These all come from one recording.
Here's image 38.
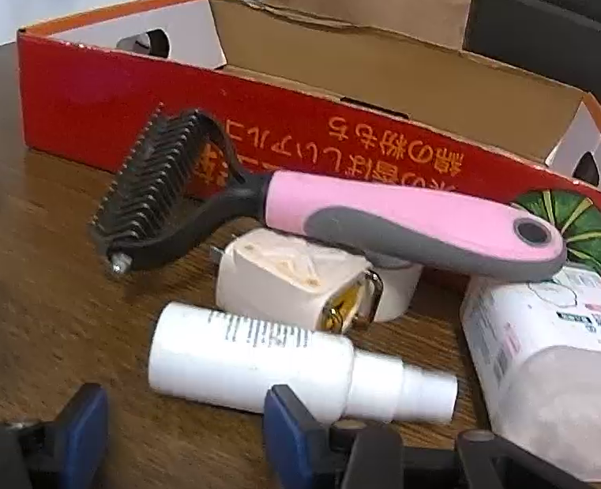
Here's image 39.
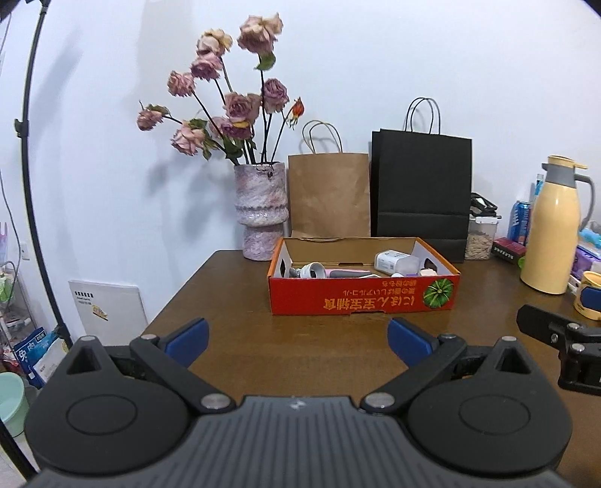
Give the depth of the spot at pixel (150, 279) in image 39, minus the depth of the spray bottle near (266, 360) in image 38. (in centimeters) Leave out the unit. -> 70.7
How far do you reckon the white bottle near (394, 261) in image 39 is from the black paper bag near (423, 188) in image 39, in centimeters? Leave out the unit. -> 20.3
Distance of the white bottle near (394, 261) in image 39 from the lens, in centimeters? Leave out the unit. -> 56.9
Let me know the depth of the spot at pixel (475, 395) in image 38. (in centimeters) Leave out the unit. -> 20.9
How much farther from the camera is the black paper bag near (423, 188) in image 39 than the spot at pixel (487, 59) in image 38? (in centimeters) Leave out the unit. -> 19.7
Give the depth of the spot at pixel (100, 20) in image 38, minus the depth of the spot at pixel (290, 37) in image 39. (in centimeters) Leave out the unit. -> -26.6
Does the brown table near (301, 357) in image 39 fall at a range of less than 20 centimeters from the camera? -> no
